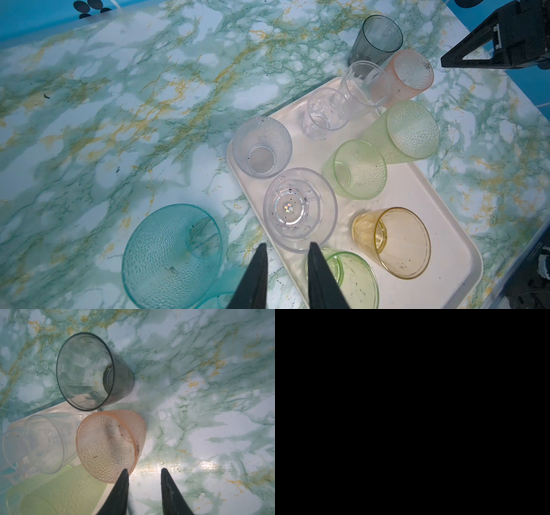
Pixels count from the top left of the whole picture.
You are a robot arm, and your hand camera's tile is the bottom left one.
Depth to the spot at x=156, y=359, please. Approx. 16.9 cm
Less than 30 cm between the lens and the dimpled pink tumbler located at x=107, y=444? Yes
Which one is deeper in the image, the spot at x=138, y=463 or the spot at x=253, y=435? The spot at x=138, y=463
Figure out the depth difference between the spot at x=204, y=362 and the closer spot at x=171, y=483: Approx. 7.3 cm
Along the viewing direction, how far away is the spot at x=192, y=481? Approx. 17.7 cm
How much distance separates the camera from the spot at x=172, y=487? Approx. 7.2 cm
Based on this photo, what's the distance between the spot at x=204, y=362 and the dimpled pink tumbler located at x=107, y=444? Approx. 17.1 cm
